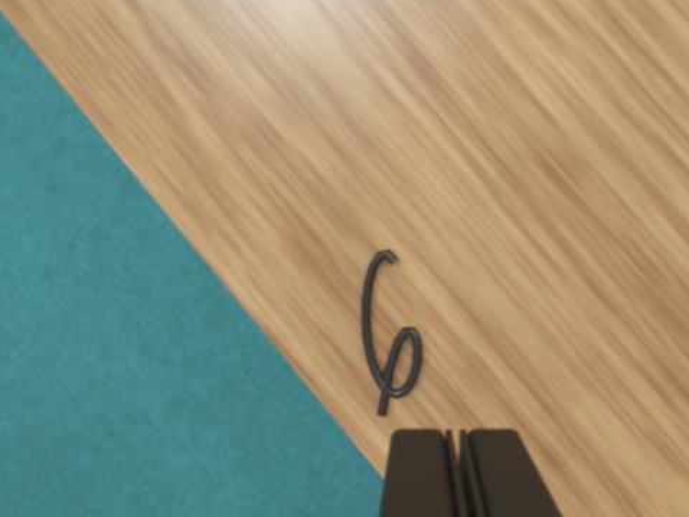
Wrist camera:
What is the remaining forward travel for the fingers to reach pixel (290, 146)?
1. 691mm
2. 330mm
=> 2
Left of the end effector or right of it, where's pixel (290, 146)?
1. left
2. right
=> 1
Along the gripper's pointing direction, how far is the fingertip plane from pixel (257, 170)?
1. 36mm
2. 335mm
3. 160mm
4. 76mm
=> 2
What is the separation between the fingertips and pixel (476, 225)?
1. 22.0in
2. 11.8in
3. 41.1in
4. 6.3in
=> 2
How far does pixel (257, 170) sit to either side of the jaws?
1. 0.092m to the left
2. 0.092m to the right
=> 1
